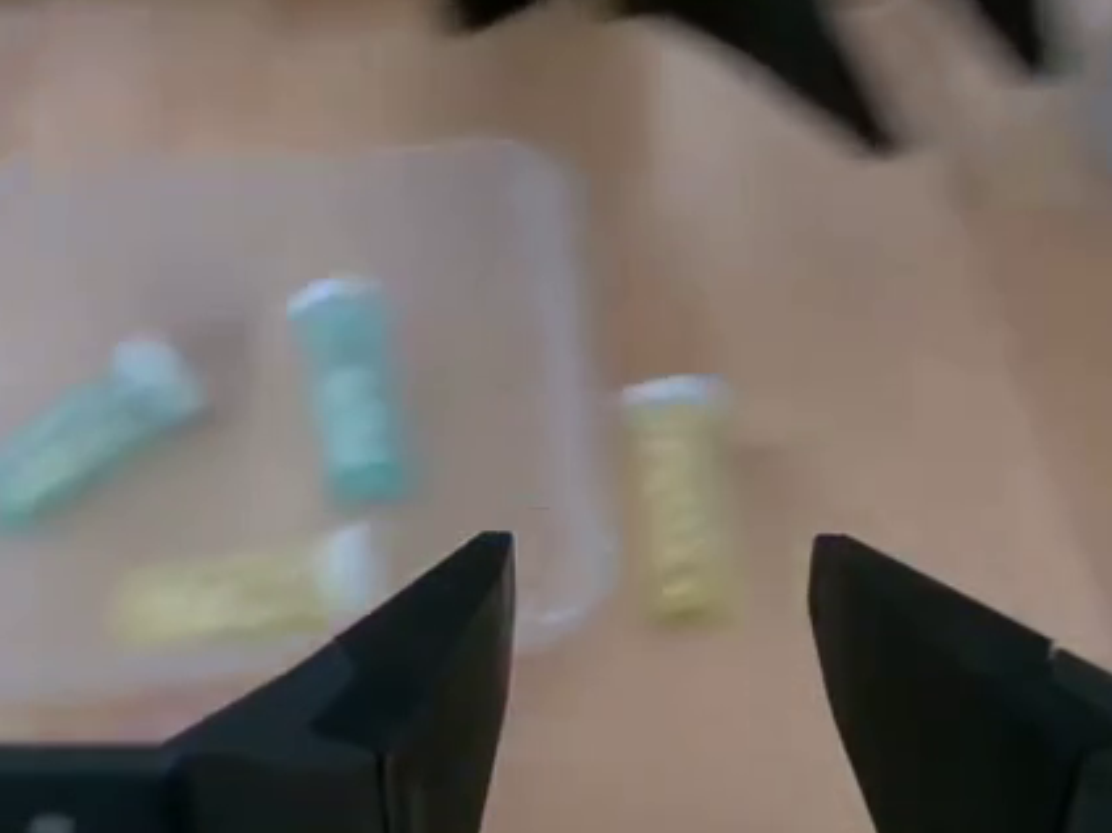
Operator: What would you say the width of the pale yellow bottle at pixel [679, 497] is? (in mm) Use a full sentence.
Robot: Side to side, the width of the pale yellow bottle at pixel [679, 497] is about 27 mm.
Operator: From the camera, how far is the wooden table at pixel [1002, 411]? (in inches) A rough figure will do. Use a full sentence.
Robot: Measured from the camera, the wooden table at pixel [1002, 411] is 10 in away.
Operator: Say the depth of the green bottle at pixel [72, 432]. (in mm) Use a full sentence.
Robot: The camera sees the green bottle at pixel [72, 432] at a depth of 251 mm.
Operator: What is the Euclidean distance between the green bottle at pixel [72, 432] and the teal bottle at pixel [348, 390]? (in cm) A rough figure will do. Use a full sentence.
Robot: Measured in 3D, the distance from the green bottle at pixel [72, 432] to the teal bottle at pixel [348, 390] is 8 cm.
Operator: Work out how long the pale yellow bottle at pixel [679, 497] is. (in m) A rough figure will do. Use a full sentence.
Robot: Along its longest axis, the pale yellow bottle at pixel [679, 497] measures 0.08 m.
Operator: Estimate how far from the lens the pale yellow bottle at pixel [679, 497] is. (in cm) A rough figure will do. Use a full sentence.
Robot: From where the picture was taken, the pale yellow bottle at pixel [679, 497] is about 25 cm away.
